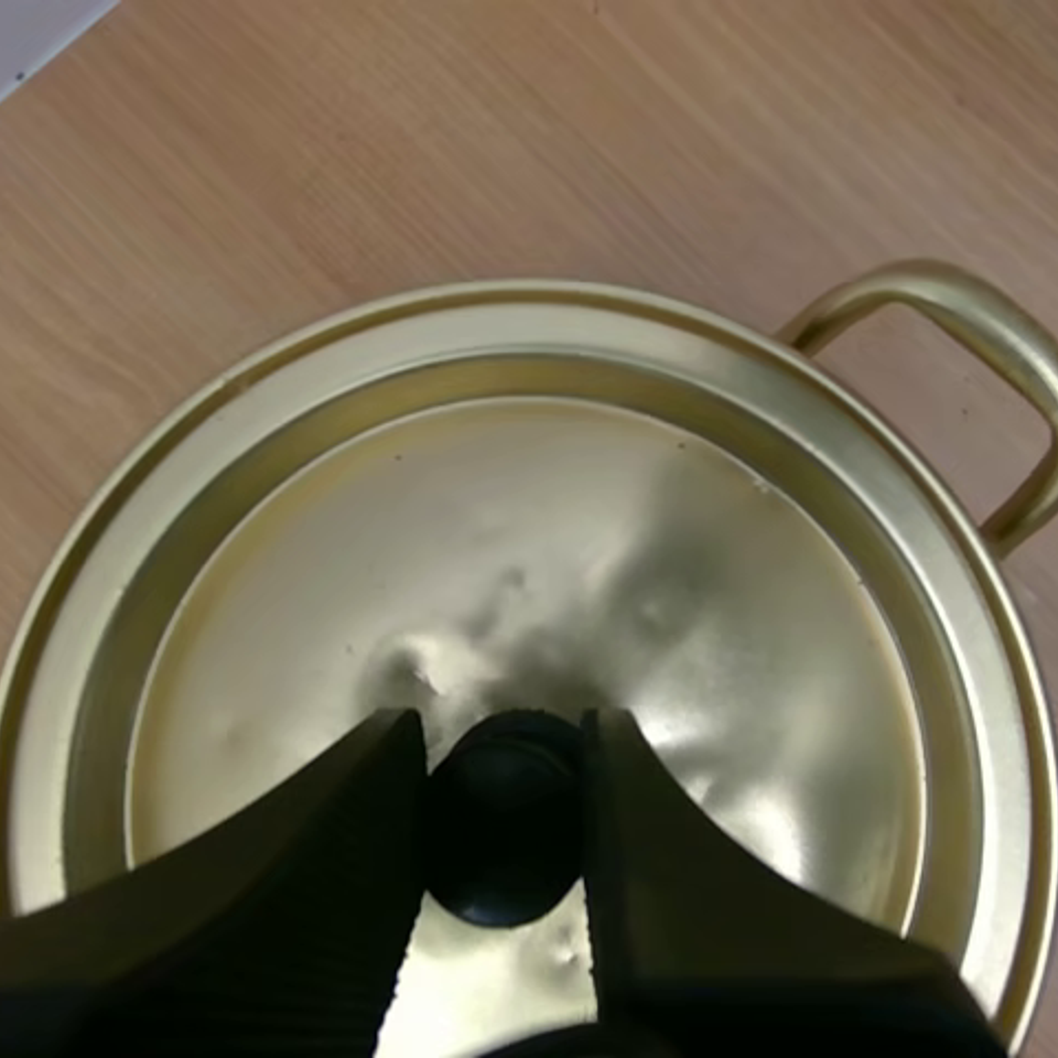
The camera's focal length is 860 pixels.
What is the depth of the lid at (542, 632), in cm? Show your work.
Actual size: about 16.3 cm
Endpoints: (50, 573), (1041, 692)
Apparent size = sqrt((1041 - 50)^2 + (692 - 573)^2) = 998 px
Distance = focal length * actual size / apparent size = 860 * 16.3 / 998 = 14.0 cm
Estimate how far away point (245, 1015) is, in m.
0.069
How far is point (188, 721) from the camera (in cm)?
14.4
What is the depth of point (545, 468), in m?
0.144
